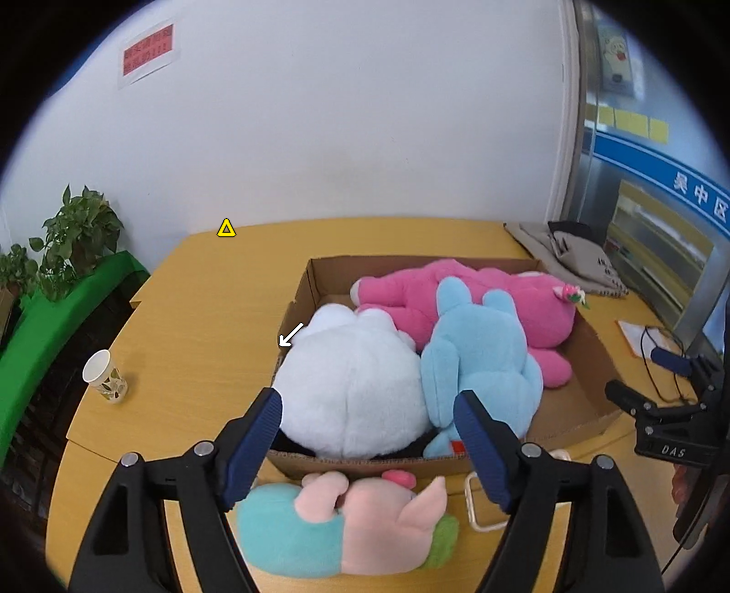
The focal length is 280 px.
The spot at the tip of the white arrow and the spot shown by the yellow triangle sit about 71 cm from each other.
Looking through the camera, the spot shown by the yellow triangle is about 82 cm away.
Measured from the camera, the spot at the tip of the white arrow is 31 cm away.
